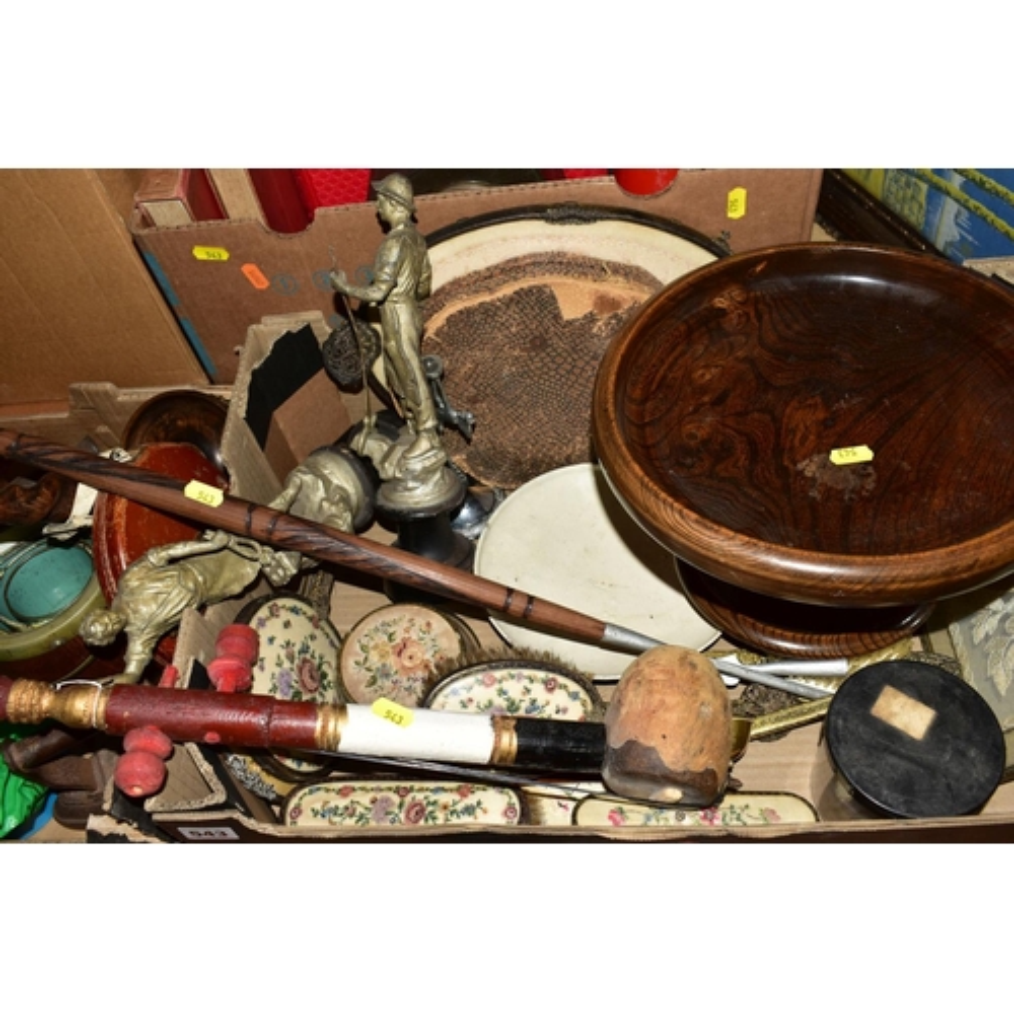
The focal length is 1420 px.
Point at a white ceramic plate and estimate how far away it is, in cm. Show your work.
Location: (585, 568)
Edges: (501, 503), (702, 649)
Size in the image = √((702 - 501)² + (649 - 503)²) = 248 px
Actual size ≈ 17.7 cm
Depth = focal length · actual size / size in the image = 1420 · 17.7 / 248 = 101.3 cm
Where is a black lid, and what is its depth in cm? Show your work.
Location: (915, 741)
Edges: (832, 700), (998, 781)
Size in the image = √((998 - 832)² + (781 - 700)²) = 185 px
Actual size ≈ 11.4 cm
Depth = focal length · actual size / size in the image = 1420 · 11.4 / 185 = 87.5 cm
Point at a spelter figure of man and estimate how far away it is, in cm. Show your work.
Location: (402, 311)
Edges: (388, 177), (416, 457)
Size in the image = √((416 - 388)² + (457 - 177)²) = 281 px
Actual size ≈ 17.8 cm
Depth = focal length · actual size / size in the image = 1420 · 17.8 / 281 = 90.0 cm
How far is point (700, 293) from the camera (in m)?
0.858
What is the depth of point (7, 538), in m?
1.021
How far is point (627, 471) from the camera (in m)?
0.783
